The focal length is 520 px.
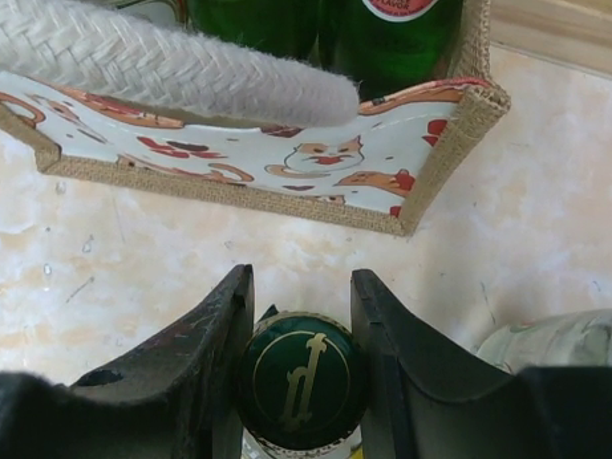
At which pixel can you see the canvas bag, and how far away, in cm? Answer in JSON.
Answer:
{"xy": [295, 174], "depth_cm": 23.0}

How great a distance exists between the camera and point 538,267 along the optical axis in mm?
297

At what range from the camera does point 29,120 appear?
0.26 meters

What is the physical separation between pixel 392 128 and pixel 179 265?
0.16 metres

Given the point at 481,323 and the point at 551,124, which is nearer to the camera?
the point at 481,323

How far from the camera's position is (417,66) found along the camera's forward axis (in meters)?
0.25

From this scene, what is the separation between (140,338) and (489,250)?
0.20 m

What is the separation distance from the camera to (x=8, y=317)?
0.28m

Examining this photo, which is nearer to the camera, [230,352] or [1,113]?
[230,352]

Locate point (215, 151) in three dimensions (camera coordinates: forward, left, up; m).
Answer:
(0.194, 0.034, 0.029)

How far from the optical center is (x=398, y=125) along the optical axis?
0.18m

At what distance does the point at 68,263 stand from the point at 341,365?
23.2cm

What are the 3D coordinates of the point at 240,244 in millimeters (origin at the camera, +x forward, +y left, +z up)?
(297, 37, -8)

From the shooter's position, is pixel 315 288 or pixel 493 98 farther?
pixel 315 288

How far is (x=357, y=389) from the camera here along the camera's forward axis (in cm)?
10.6

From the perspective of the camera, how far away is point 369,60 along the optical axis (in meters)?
0.25

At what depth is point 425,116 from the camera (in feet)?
0.56

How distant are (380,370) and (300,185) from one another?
166mm
